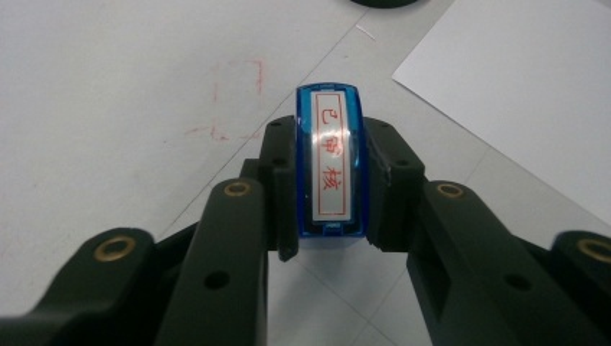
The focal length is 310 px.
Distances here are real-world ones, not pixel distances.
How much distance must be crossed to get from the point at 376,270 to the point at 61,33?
0.670 ft

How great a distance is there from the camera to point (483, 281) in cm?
5.3

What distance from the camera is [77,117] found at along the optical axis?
0.510 feet

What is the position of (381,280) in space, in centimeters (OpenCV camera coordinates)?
(3.2, 4.5, 13.2)

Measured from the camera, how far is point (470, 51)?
6.30 inches

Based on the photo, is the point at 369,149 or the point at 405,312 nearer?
the point at 369,149

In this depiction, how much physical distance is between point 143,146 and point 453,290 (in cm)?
14.4

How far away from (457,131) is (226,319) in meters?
0.139

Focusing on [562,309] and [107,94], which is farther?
[107,94]

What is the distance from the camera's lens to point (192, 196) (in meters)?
0.143

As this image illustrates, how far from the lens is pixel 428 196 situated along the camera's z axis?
0.255ft

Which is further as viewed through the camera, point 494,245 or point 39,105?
point 39,105

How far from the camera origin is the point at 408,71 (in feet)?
0.517

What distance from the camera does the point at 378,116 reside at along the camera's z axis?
0.498ft

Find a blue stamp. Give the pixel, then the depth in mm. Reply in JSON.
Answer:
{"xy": [327, 169], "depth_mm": 100}

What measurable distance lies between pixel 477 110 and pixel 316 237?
107mm

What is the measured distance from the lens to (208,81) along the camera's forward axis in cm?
15.9

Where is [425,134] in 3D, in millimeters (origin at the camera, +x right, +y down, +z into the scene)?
(57, -18, 149)
